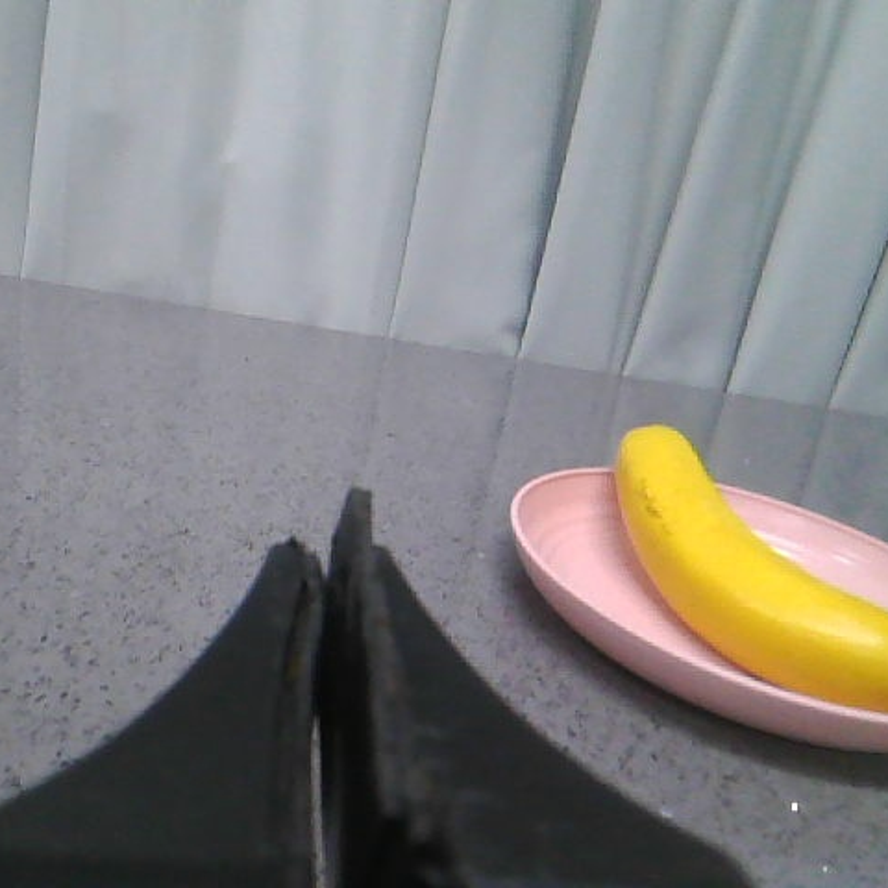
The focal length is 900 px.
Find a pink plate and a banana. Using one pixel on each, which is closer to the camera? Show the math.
Pink plate: pixel (572, 546), depth ≈ 41.2 cm
Banana: pixel (783, 624), depth ≈ 31.5 cm
Comparison: 31.5 < 41.2
Answer: banana
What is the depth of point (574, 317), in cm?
78.0
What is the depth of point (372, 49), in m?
0.710
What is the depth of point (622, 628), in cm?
30.6
